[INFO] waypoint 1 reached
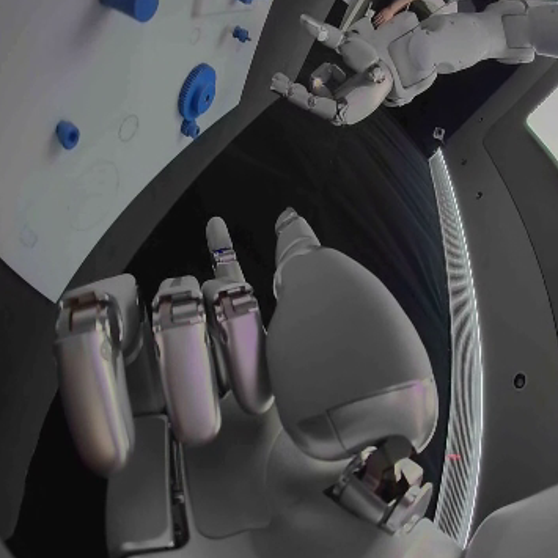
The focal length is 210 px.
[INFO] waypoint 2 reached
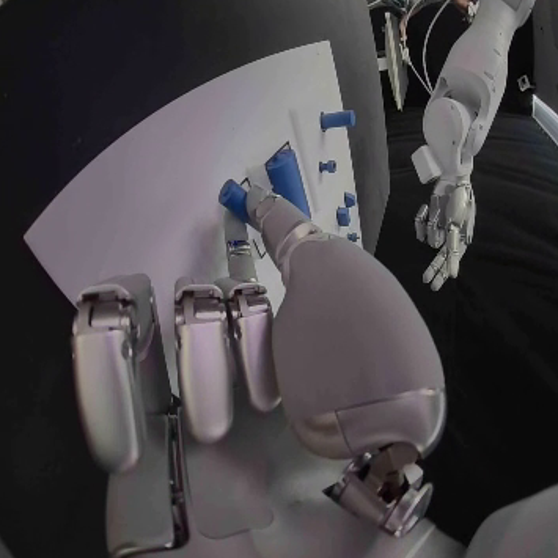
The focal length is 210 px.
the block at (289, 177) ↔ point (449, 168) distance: 30.3 cm
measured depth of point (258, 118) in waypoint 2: 16.9 cm
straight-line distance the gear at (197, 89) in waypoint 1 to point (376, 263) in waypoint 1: 104.7 cm
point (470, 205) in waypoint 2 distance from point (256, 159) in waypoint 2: 36.8 cm
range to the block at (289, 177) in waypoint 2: 16.9 cm
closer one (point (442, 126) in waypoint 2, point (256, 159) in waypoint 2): point (256, 159) in waypoint 2
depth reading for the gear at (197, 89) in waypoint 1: 19.1 cm
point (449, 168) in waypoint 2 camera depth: 26.1 cm
